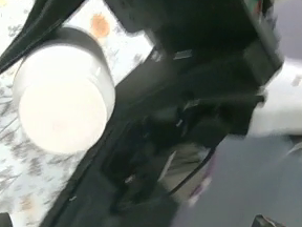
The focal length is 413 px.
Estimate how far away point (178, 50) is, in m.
0.233
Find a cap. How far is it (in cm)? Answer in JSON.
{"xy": [63, 100], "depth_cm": 17.8}
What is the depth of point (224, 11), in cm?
18.6
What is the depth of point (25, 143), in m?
0.385
